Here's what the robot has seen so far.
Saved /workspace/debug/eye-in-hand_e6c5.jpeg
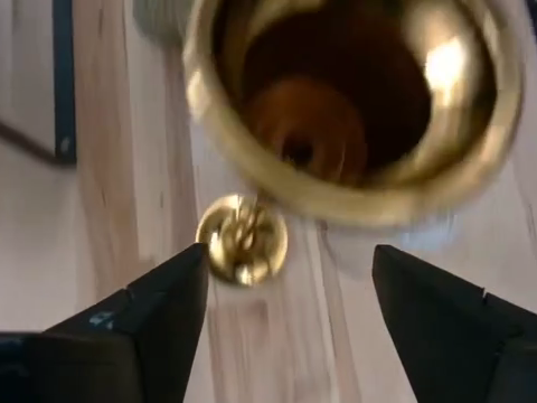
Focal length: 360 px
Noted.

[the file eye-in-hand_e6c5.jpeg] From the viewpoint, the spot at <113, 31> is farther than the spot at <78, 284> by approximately 5cm.
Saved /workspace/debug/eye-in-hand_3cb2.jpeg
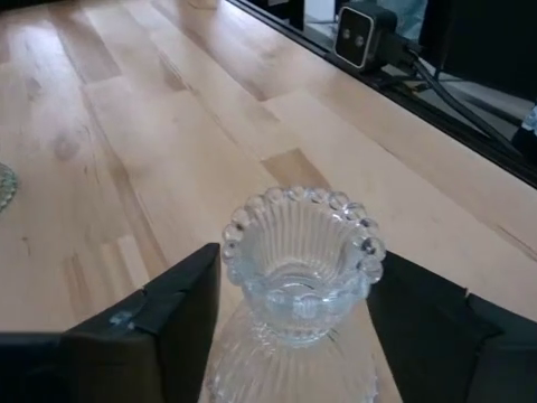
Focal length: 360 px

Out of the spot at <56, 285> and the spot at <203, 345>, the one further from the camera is the spot at <56, 285>.
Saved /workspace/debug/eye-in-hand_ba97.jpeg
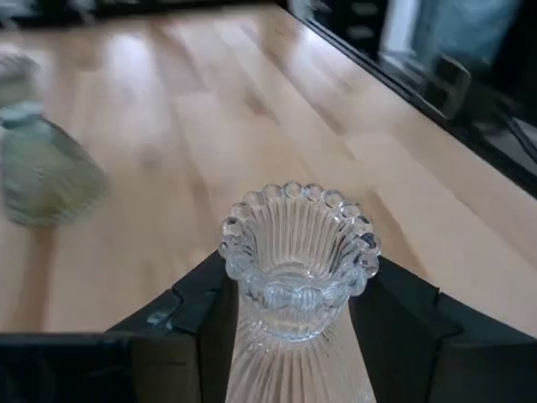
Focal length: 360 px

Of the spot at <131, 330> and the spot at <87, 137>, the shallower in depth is the spot at <131, 330>.
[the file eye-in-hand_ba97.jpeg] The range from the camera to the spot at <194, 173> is 35cm.
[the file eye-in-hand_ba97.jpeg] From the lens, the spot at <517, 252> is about 29cm away.
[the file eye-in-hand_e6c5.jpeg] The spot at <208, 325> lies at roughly 31cm from the camera.
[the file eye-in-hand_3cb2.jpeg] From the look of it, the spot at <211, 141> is 37cm from the camera.
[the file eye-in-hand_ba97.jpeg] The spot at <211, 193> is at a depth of 33cm.
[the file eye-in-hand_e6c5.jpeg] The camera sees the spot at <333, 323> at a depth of 33cm.
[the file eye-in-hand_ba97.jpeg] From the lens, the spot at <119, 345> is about 3cm away.
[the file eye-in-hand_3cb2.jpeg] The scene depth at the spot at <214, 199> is 31cm.
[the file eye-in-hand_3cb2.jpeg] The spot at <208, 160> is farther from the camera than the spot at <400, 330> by 26cm.
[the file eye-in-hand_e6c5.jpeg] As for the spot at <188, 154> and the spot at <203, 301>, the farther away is the spot at <188, 154>.
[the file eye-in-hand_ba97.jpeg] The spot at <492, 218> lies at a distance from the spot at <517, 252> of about 4cm.
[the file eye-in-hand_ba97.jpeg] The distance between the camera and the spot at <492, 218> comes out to 32cm.
